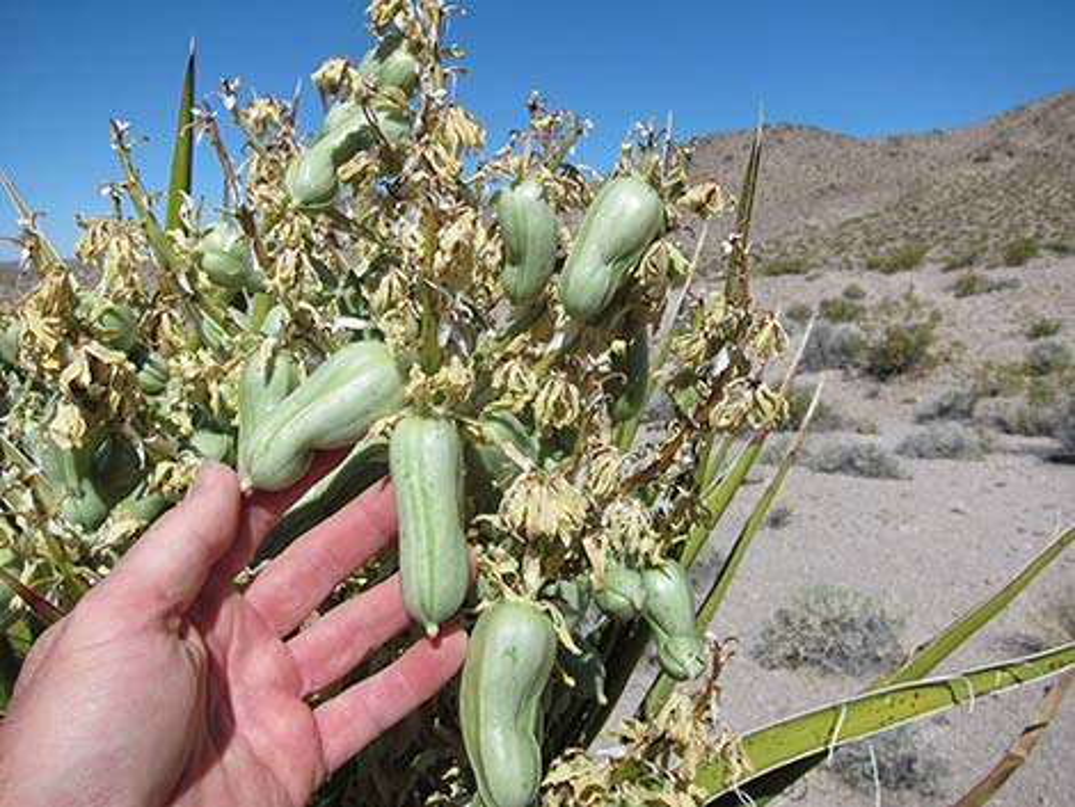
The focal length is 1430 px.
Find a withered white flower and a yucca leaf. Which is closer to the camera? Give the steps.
Withered white flower: at (543, 506), depth ~ 60.4 cm
Yucca leaf: at (737, 547), depth ~ 82.4 cm
Depths: 60.4 < 82.4
Answer: withered white flower
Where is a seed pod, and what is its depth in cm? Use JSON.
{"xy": [431, 517], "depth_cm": 61.0}
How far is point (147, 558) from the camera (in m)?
0.643
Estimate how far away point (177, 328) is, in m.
0.680
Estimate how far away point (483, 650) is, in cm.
61.2
